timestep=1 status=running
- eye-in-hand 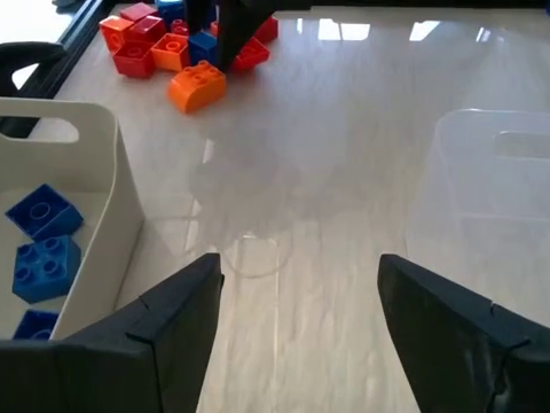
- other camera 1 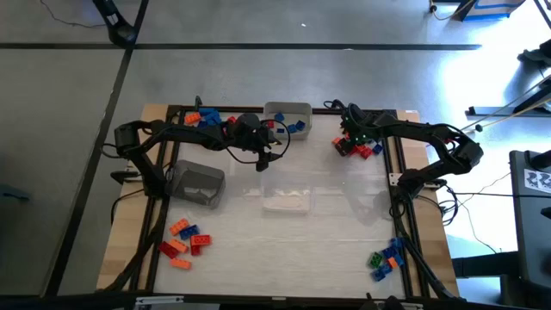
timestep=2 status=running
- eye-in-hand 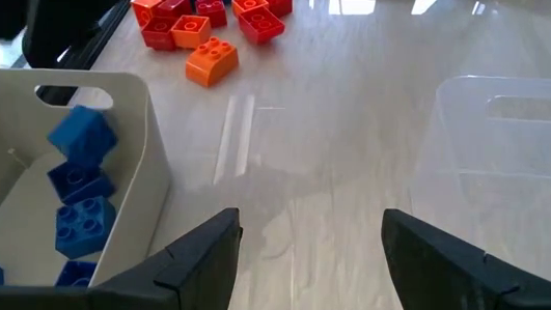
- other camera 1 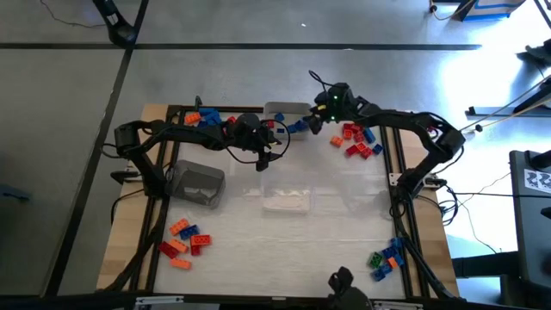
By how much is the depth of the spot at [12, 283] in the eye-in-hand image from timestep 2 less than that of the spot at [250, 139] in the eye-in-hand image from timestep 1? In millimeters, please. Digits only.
102
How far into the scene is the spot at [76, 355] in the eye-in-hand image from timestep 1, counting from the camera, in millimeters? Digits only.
39
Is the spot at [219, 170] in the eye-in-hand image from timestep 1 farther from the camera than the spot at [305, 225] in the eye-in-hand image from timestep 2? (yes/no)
yes
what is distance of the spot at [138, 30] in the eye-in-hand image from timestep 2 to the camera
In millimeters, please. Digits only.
400
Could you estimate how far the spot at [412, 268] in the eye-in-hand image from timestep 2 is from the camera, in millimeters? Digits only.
85
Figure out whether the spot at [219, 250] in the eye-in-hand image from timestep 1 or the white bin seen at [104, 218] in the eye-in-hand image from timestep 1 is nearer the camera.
white bin seen at [104, 218] in the eye-in-hand image from timestep 1
